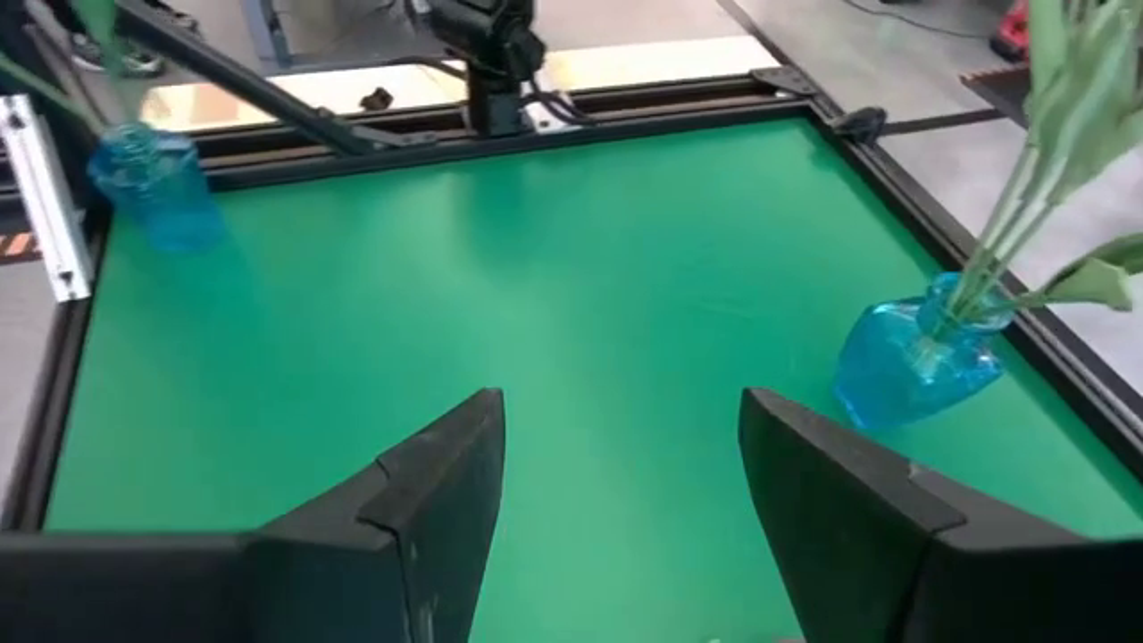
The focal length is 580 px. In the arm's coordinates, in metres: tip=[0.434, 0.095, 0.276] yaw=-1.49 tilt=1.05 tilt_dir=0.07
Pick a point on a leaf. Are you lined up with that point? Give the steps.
Leaf: at (1093, 284)
Going straight down, the gripper lands: below the picture
Offset right in the picture ~ 0.200 m
Offset up in the picture ~ 0.101 m
Picture right, in the arm's axes = (cos(yaw), sin(yaw)) = (cos(-1.49), sin(-1.49)) = (0.081, -0.997)
Picture up, in the arm's axes = (-sin(yaw), cos(yaw)) = (0.997, 0.081)
Move = offset right * picture right + offset up * picture up = 0.200 * (0.081, -0.997) + 0.101 * (0.997, 0.081) = (0.117, -0.191) m
Target = tip + move = (0.434, 0.095) + (0.117, -0.191) = (0.551, -0.096) m
Distance to move = sqrt(0.117**2 + (-0.191)**2) = 0.224 m
Lined up (within 0.02 m)? 0.224 >= 0.02, so no
